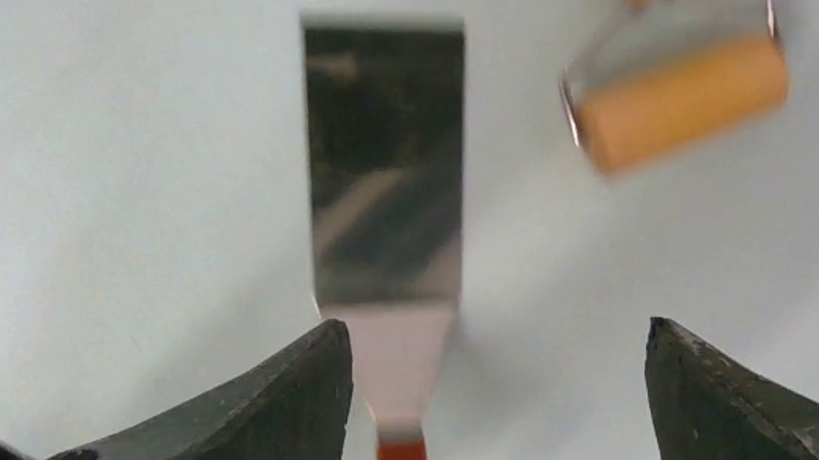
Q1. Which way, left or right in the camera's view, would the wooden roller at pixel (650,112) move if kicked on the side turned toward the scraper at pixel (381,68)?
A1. right

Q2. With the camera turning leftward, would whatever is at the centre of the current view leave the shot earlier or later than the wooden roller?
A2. later

